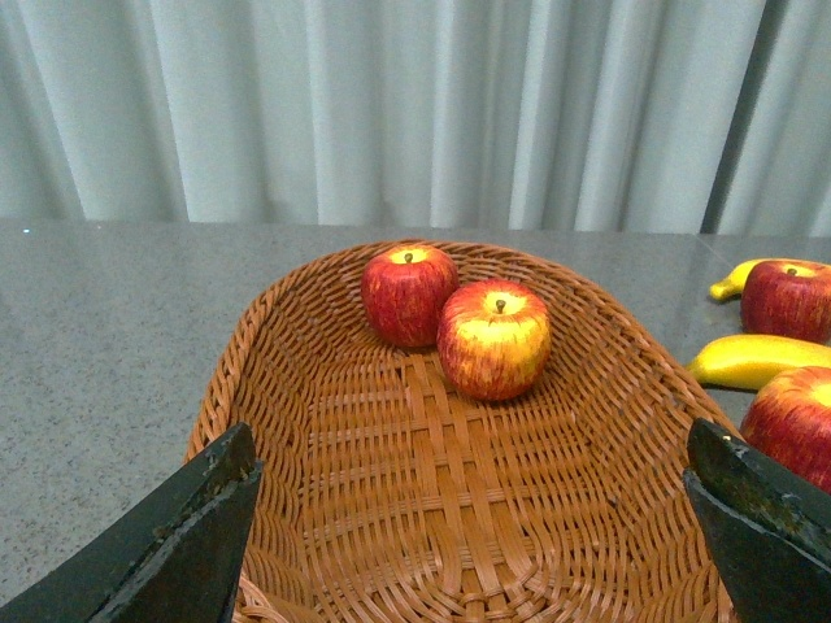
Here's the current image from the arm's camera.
Nudging the banana seen at (745, 360) so it sits nearer the image's vertical centre line means moving it which way, left or right?
left

If the robot was trying to centre the banana seen at (745, 360), did its aim overshoot to the left?
yes

